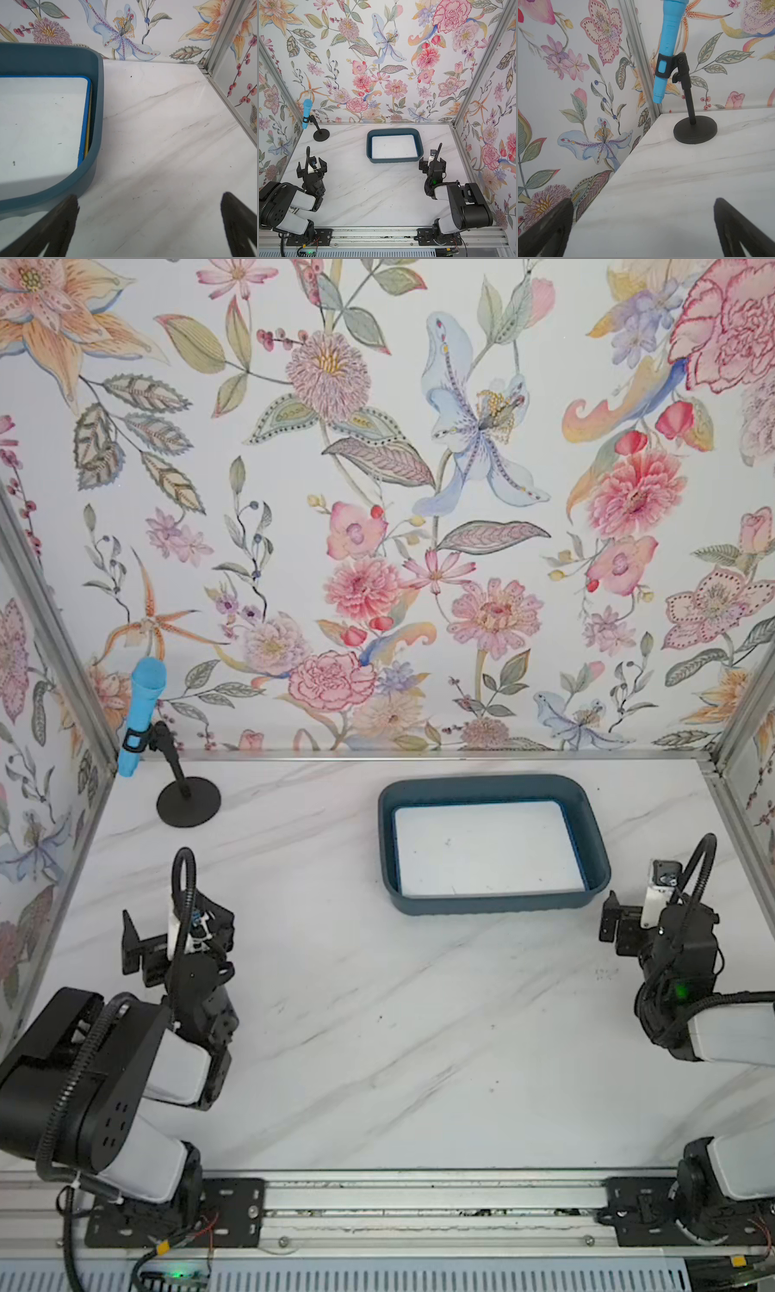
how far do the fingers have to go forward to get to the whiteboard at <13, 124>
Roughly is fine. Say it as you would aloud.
Twelve centimetres
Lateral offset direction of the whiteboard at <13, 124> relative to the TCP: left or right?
Left
